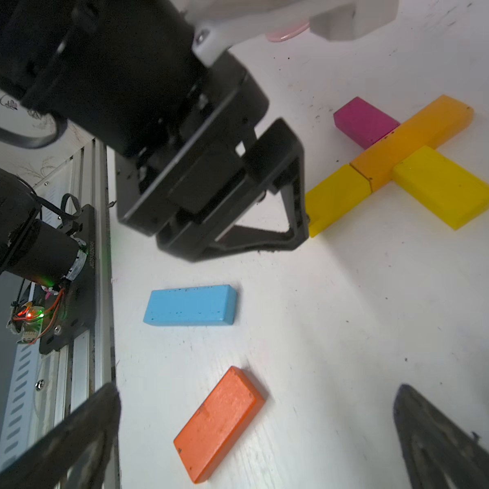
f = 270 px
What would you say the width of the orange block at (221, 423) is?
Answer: 3.2 centimeters
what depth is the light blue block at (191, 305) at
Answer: 23.3 centimeters
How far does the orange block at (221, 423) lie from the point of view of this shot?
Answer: 17.8 centimeters
